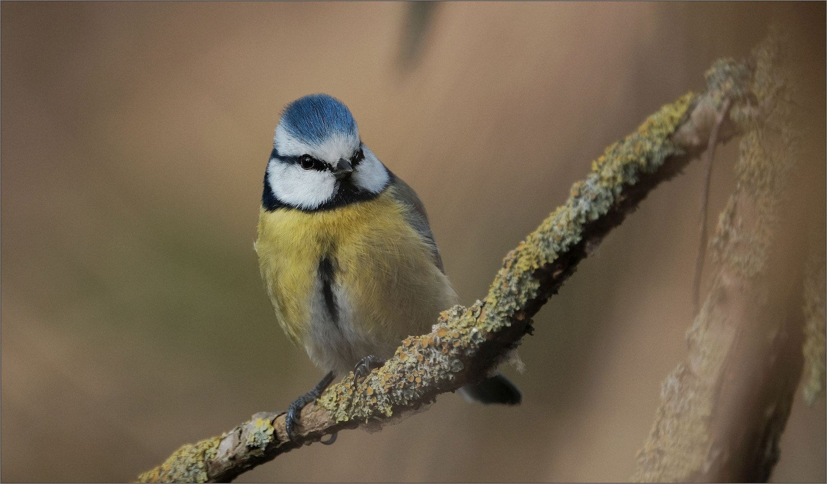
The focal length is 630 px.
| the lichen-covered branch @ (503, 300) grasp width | 16 millimetres |
